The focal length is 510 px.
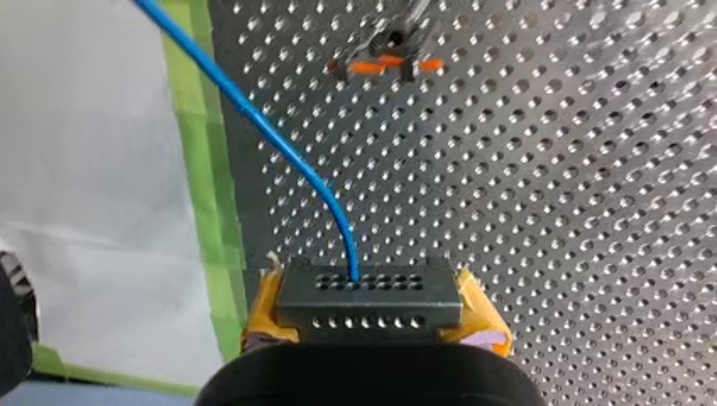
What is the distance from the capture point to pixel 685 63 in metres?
0.304

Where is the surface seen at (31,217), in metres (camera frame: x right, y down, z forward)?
(-0.349, 0.000, 0.542)

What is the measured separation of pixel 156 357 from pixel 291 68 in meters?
0.405

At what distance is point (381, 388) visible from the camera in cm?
7.9

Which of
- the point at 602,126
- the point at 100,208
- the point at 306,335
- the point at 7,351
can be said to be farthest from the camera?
the point at 7,351

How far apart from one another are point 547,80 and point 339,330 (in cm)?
26.8

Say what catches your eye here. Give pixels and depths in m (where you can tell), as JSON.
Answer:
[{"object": "connector", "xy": [369, 296], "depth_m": 0.120}, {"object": "blue cable", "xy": [254, 119]}]

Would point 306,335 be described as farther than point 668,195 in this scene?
No

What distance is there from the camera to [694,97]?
31.3cm

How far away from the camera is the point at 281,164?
0.409m

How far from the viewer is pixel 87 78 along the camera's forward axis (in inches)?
16.31

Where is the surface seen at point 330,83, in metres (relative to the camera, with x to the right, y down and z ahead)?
(-0.021, -0.095, 0.362)

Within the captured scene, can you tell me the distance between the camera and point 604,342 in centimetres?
43.1

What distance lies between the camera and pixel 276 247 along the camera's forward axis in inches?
18.05

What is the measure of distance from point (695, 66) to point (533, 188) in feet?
0.398

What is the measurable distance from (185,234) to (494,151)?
0.292 m

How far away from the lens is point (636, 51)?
30.7 centimetres
